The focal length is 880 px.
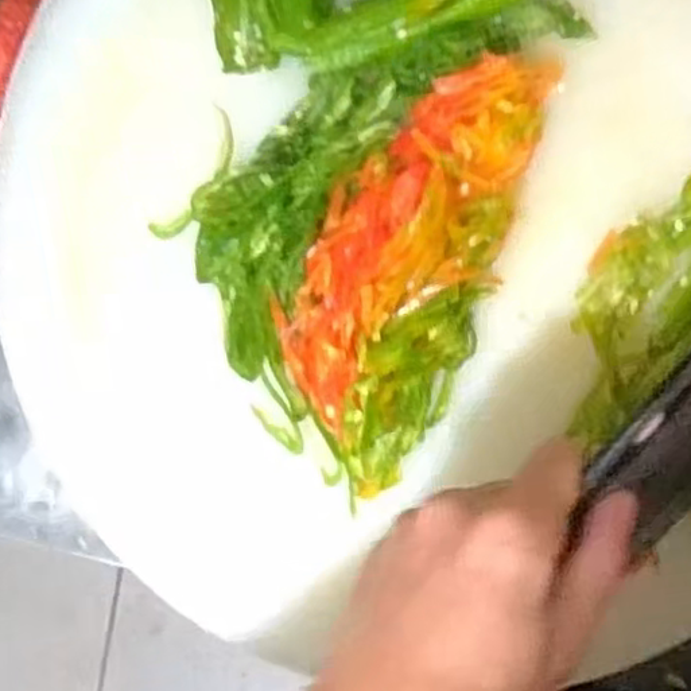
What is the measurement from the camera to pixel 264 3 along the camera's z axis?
1.314 ft

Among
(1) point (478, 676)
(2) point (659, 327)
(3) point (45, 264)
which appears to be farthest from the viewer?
(3) point (45, 264)

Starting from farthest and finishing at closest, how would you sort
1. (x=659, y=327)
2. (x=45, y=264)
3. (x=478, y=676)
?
(x=45, y=264) > (x=659, y=327) > (x=478, y=676)

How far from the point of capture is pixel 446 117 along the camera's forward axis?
0.373m

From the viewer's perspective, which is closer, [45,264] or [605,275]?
[605,275]

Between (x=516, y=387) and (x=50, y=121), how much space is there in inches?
9.74

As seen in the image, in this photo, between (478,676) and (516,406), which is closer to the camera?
(478,676)

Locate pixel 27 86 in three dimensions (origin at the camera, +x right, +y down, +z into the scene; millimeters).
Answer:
(-145, -118, 423)

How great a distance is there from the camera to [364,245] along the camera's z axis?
0.373m

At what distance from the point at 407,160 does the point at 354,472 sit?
13.7cm

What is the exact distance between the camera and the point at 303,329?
0.383 meters

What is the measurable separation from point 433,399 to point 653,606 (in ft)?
0.742

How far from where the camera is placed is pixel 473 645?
0.252 m

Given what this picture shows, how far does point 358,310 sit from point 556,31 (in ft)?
0.478

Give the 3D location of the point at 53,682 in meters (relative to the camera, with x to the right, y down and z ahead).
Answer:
(-0.503, 0.585, 1.553)

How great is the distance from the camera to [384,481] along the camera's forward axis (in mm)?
391

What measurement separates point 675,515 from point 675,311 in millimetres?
84

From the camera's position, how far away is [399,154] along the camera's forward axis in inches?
14.86

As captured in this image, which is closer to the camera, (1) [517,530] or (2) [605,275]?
(1) [517,530]

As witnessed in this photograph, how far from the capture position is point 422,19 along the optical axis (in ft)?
1.244

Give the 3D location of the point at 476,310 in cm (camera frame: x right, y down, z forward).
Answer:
(5.8, -1.5, 38.4)

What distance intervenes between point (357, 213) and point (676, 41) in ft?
0.514

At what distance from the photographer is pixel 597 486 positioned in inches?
11.50
